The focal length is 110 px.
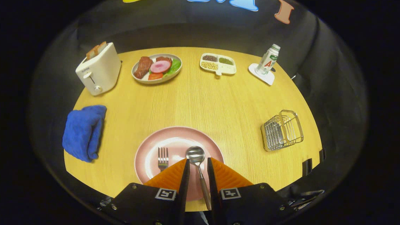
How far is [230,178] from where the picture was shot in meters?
0.089

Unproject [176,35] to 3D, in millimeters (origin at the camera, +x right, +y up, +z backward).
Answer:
(-127, 476, -486)

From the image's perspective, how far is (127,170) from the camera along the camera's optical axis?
8.08 inches

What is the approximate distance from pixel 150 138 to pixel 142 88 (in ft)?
0.707

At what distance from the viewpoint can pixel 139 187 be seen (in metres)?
0.062

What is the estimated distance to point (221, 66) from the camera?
1.531 ft

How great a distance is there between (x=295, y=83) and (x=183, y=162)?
1042mm

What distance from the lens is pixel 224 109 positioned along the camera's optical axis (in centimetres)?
34.2

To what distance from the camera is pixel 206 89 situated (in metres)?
0.380

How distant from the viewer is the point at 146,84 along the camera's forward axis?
1.207ft

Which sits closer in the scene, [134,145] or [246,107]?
[134,145]

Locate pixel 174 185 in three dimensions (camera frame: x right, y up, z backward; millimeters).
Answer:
(-22, -73, -79)

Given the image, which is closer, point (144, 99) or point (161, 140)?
point (161, 140)

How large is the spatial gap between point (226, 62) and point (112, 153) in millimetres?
601

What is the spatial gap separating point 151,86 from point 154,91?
0.100 feet

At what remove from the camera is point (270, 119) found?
0.296 meters

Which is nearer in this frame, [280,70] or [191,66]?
[191,66]
